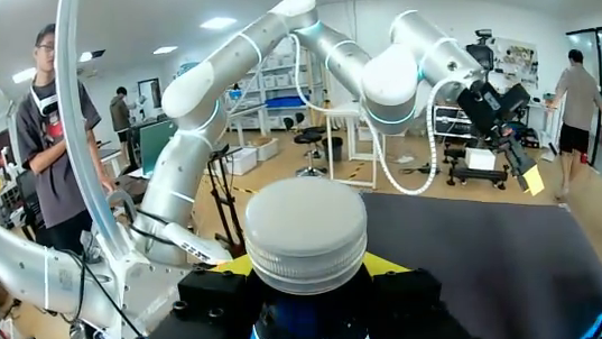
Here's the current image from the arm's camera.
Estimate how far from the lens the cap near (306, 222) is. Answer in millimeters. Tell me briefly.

In camera coordinates, the cap near (306, 222) has a depth of 76 millimeters.

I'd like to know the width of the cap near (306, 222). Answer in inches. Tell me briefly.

The true width of the cap near (306, 222) is 1.6 inches.

